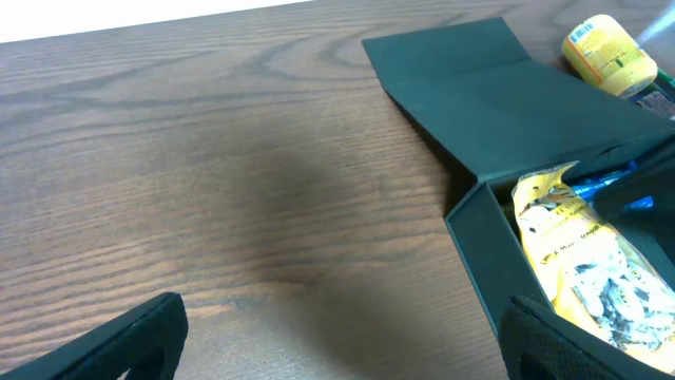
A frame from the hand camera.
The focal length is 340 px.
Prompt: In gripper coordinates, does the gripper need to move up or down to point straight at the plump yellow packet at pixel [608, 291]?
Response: It's down in the gripper's frame.

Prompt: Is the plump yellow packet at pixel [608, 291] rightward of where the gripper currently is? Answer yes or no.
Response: Yes

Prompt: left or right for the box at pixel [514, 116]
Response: My answer: right.

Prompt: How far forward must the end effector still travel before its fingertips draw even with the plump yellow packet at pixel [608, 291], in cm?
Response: About 11.0 centimetres along the axis.

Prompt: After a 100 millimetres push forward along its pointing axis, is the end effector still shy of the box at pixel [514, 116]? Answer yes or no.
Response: Yes

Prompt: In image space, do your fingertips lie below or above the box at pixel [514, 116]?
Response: The fingertips appear below the box at pixel [514, 116] in the frame.

